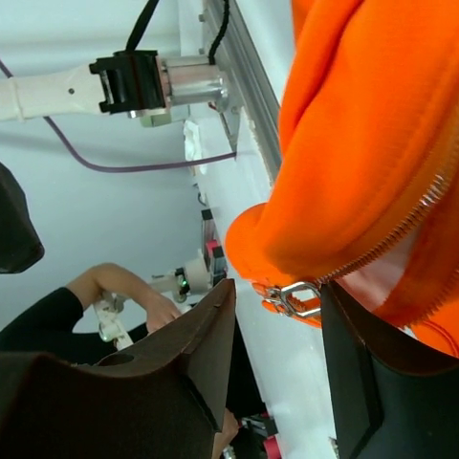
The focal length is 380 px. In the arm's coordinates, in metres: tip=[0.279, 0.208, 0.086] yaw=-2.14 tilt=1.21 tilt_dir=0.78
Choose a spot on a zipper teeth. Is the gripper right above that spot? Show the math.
Zipper teeth: pixel (416, 215)
Where the gripper would land: (296, 283)
Gap right in the image ≈ 0.036 m
Gap up in the image ≈ 0.050 m
Image right, in the arm's axes = (cos(yaw), sin(yaw)) = (cos(-2.14), sin(-2.14)) = (-0.539, -0.842)
Image up, in the arm's axes = (-sin(yaw), cos(yaw)) = (0.842, -0.539)
Move = gap right × image right + gap up × image up = 0.036 × (-0.539, -0.842) + 0.050 × (0.842, -0.539) = (0.023, -0.057) m
Target = tip + move = (0.279, 0.208) + (0.023, -0.057) = (0.302, 0.151) m
Distance to move = √(0.023² + (-0.057)²) = 0.061 m
Lined up (within 0.02 m)? 0.061 ≥ 0.02, so no
